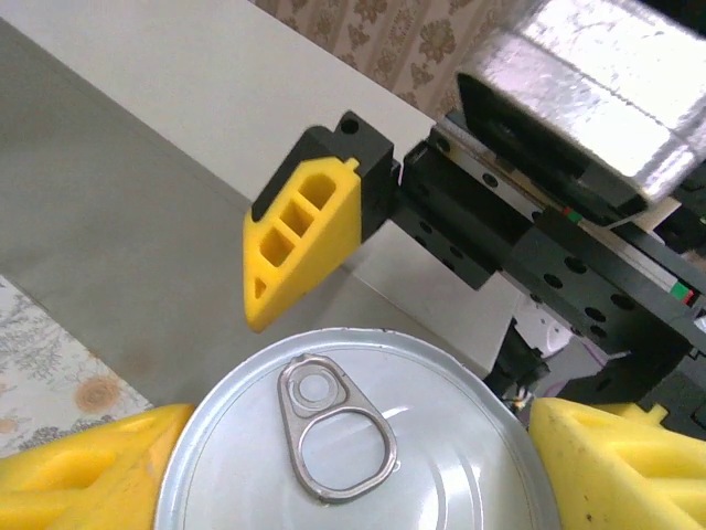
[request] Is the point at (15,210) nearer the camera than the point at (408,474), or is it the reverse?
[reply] the point at (408,474)
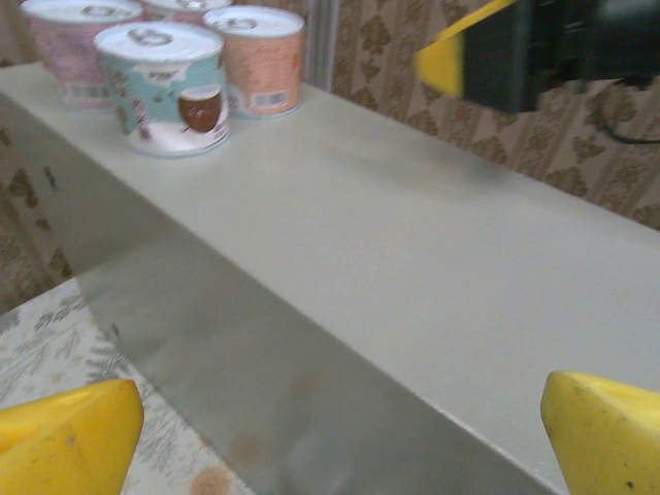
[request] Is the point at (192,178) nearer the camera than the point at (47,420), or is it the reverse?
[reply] the point at (47,420)
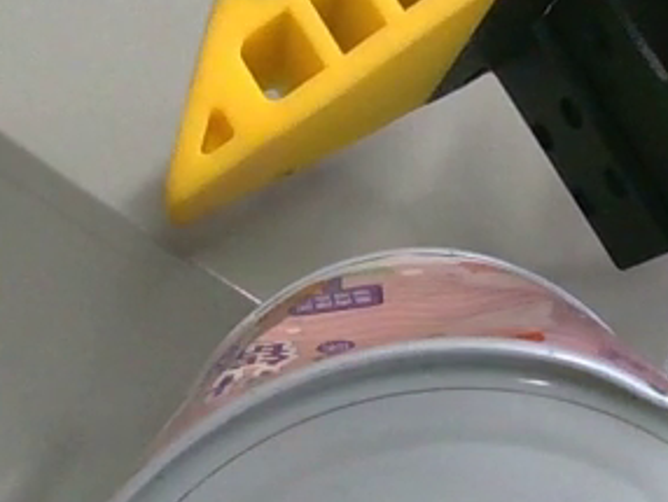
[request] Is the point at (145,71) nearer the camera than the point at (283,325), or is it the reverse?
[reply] the point at (283,325)
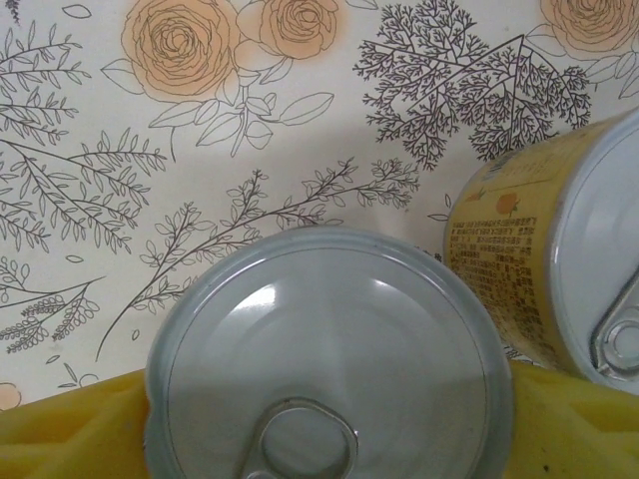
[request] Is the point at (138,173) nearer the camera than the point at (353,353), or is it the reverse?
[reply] the point at (353,353)
